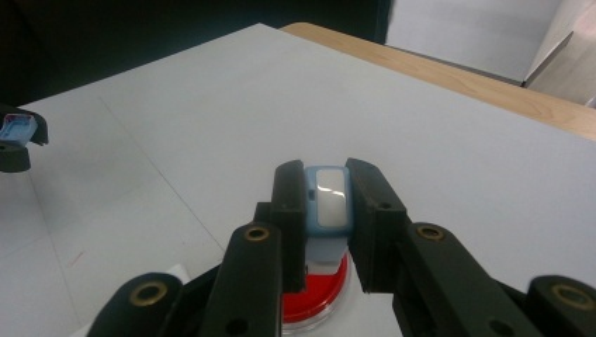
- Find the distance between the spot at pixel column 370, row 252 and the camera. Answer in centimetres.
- roughly 8 cm
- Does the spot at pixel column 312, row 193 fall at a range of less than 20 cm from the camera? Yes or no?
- yes
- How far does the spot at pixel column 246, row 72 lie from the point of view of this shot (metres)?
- roughly 0.41 m
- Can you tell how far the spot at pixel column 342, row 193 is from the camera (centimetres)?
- roughly 9 cm
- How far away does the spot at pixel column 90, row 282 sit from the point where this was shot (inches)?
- roughly 8 in
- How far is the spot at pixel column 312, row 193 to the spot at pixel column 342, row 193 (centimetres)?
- roughly 1 cm
